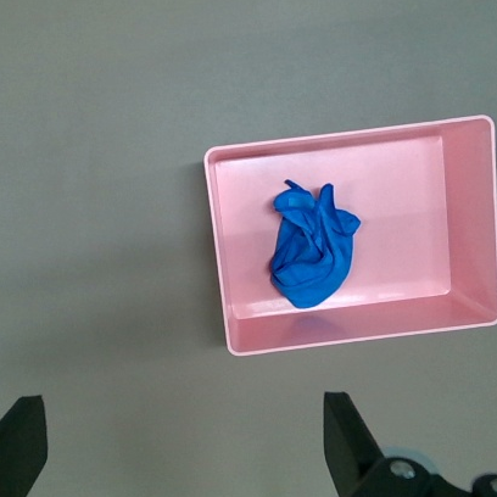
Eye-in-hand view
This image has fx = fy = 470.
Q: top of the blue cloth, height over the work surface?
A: around 4.4 cm
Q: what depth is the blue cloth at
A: around 58.9 cm
